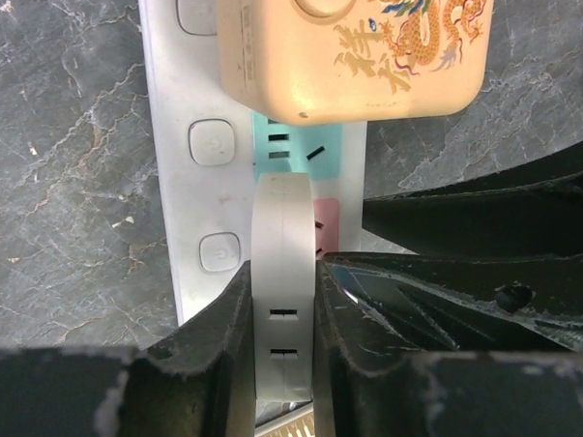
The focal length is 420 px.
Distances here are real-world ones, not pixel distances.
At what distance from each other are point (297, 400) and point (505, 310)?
0.065m

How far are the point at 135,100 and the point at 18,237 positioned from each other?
71 millimetres

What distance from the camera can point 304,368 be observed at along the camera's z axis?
0.399 feet

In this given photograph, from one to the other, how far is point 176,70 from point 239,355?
0.085m

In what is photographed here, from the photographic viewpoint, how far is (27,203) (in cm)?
16.0

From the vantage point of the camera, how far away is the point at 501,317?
0.341ft

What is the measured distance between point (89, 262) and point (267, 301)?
0.330ft

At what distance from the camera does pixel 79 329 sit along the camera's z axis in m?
0.183

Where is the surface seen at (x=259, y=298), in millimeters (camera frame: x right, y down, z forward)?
(-8, 21, 111)

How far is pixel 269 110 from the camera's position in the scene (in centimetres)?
9.1

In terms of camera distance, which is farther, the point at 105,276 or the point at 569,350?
the point at 105,276

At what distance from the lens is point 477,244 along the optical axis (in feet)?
0.498

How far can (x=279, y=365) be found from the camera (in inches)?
4.75

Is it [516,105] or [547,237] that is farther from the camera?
[516,105]

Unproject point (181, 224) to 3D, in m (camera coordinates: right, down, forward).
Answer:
(-0.041, 0.002, 0.154)

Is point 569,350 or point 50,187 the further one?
point 50,187

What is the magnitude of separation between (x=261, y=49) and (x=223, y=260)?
0.095 meters

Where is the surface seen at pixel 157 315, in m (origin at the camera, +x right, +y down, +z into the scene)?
(-0.062, 0.045, 0.192)

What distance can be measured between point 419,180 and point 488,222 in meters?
0.070

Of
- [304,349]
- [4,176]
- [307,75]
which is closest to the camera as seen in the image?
[307,75]

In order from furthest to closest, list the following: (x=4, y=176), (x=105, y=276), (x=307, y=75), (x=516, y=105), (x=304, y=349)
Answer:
(x=516, y=105) → (x=105, y=276) → (x=4, y=176) → (x=304, y=349) → (x=307, y=75)

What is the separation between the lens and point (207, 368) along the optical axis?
6.0 centimetres

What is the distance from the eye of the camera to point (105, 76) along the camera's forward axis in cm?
15.3
